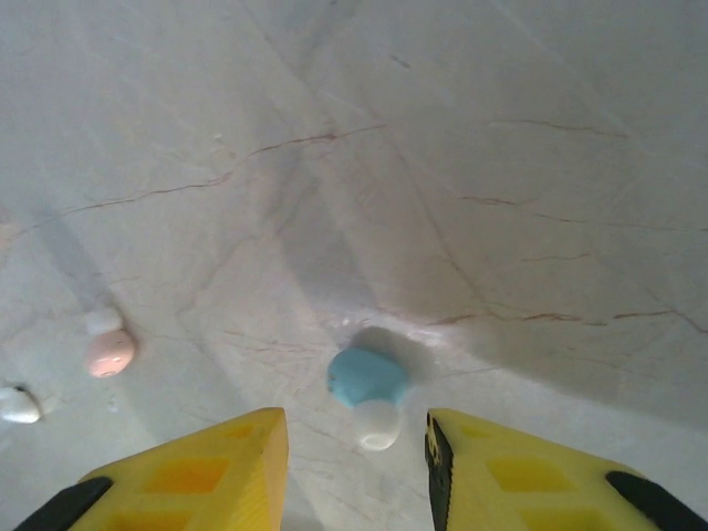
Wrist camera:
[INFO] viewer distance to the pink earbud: 0.159 m
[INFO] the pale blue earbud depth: 0.116 m
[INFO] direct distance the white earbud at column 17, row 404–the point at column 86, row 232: 0.121 m
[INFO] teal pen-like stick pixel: no teal pen-like stick in view
